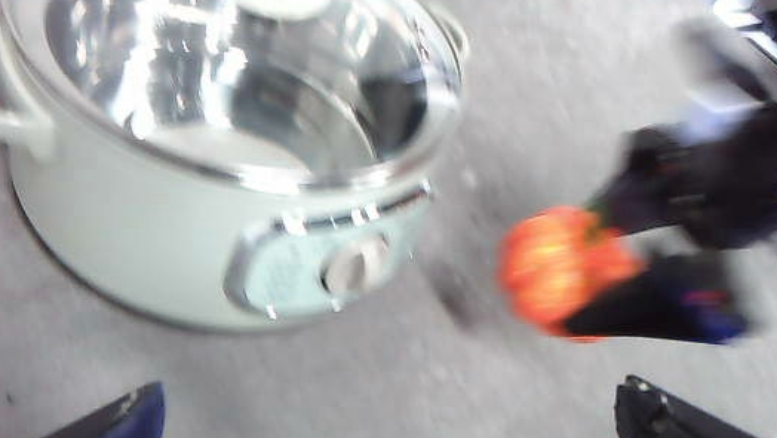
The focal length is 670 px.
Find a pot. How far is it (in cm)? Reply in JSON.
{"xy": [226, 122], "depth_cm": 50.1}
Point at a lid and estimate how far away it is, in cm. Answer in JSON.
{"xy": [298, 70], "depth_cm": 47.7}
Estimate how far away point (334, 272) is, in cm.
35.1
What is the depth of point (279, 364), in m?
0.41
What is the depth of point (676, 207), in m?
0.34
